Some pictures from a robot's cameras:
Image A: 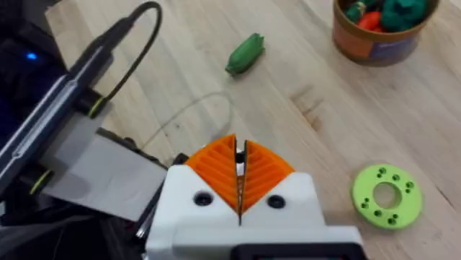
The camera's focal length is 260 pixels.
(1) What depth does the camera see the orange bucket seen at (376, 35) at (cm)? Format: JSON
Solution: {"result_cm": 36.9}
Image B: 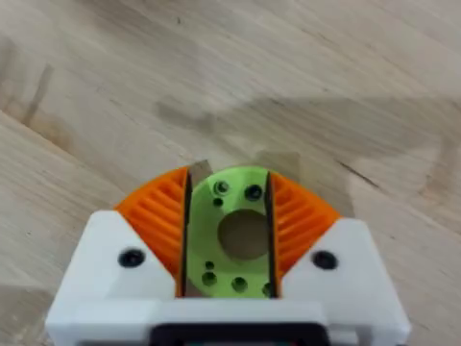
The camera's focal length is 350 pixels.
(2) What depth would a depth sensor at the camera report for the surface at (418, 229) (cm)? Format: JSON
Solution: {"result_cm": 22.6}
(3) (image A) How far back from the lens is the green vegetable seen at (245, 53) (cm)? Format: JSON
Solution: {"result_cm": 47.7}
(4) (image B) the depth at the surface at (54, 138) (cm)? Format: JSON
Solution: {"result_cm": 24.3}
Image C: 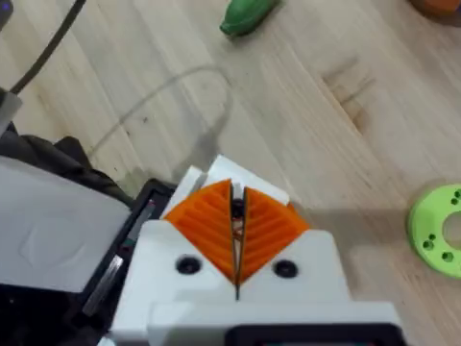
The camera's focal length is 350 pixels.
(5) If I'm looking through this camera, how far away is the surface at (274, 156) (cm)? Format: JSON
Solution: {"result_cm": 39.7}
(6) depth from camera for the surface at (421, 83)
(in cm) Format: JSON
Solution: {"result_cm": 37.7}
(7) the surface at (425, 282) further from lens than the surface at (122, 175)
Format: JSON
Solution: {"result": false}
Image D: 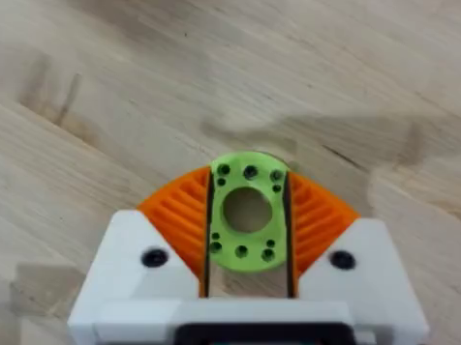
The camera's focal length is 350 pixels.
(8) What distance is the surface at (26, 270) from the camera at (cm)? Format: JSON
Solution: {"result_cm": 30.0}
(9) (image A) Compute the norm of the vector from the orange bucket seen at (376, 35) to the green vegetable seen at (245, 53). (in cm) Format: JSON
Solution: {"result_cm": 20.9}
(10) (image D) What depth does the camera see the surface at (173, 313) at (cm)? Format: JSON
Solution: {"result_cm": 10.9}
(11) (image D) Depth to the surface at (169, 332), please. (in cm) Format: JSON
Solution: {"result_cm": 10.5}
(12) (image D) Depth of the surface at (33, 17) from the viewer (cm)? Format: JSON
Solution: {"result_cm": 30.3}
